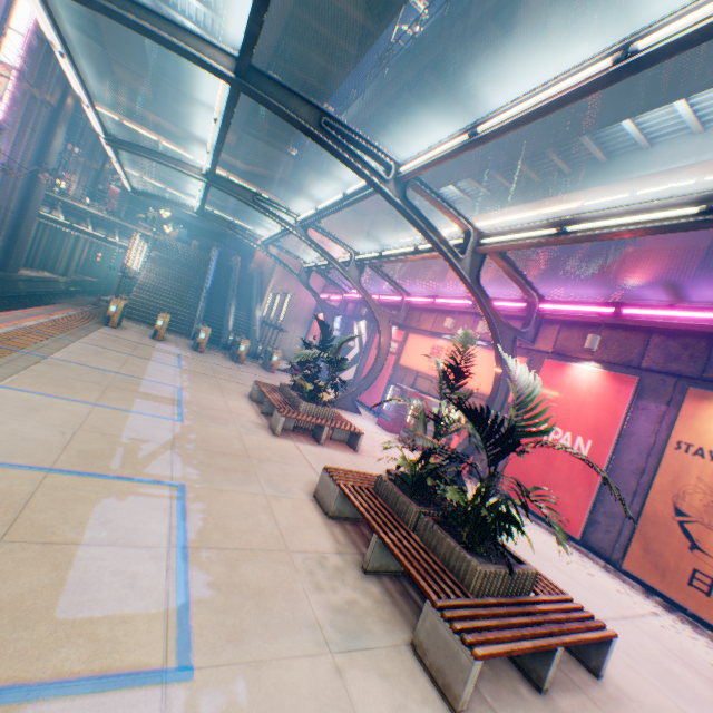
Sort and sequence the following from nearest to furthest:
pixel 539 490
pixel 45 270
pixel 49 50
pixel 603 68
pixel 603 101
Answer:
pixel 603 68 → pixel 539 490 → pixel 603 101 → pixel 49 50 → pixel 45 270

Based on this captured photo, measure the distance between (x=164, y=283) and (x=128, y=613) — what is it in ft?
84.1

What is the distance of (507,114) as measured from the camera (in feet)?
17.4

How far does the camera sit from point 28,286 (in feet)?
85.0

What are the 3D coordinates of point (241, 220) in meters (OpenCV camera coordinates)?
(-13.36, -15.81, 41.31)

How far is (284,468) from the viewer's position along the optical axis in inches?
296

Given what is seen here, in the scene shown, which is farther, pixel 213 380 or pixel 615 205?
pixel 615 205

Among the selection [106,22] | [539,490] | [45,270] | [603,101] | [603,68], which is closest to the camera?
[603,68]

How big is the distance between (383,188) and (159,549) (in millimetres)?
7630

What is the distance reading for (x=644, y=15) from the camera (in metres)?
10.9

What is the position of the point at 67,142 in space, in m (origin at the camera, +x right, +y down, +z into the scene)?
(-29.02, -21.52, 35.78)

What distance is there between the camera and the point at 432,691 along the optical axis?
3.45 meters

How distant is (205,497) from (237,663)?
106 inches

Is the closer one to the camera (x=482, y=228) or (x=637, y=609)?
(x=637, y=609)

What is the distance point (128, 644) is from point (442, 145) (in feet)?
26.9

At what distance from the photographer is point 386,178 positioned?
26.0 ft

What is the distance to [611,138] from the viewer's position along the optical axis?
15.8 metres

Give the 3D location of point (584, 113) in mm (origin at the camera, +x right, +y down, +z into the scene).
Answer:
(8368, -8941, 13094)

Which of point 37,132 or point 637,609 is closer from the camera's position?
point 637,609

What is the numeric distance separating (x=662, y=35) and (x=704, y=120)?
49.3 ft

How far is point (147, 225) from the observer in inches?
1125

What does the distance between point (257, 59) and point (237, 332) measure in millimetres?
15917

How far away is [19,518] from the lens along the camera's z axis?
12.3 feet
